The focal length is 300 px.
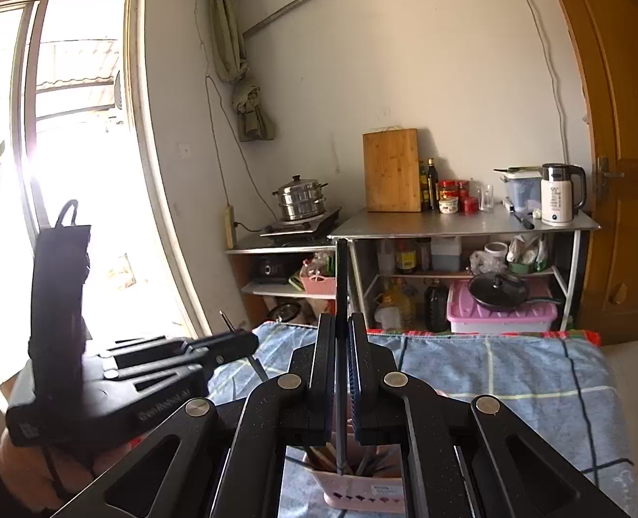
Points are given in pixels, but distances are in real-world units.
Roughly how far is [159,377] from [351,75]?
5.611ft

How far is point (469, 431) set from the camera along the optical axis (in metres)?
0.062

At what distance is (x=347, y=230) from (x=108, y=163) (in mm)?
3030

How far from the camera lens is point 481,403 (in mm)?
65

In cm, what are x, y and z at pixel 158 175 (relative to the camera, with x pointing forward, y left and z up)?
(125.5, 79.1, 39.7)

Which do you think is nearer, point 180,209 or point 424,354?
point 424,354

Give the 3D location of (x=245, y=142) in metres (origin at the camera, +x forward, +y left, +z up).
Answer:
(1.716, 0.469, 0.723)

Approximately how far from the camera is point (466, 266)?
142.5 centimetres

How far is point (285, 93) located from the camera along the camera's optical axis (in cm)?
161.8

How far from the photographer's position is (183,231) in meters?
1.385

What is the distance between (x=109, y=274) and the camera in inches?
130.62

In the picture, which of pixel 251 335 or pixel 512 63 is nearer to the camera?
pixel 251 335

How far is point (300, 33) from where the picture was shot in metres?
1.416

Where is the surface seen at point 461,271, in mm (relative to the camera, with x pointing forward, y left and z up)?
(1416, -740, -71)

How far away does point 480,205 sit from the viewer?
1305 millimetres

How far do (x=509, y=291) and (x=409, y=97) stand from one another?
1098mm

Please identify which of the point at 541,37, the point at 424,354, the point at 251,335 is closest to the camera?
the point at 251,335

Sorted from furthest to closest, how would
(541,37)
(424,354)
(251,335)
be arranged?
(541,37)
(424,354)
(251,335)

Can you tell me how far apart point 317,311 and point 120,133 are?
2837 millimetres

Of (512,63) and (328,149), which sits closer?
(512,63)

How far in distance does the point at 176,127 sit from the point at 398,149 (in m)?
1.163

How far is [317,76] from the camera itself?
1.499 m

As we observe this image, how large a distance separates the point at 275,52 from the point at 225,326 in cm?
171.7
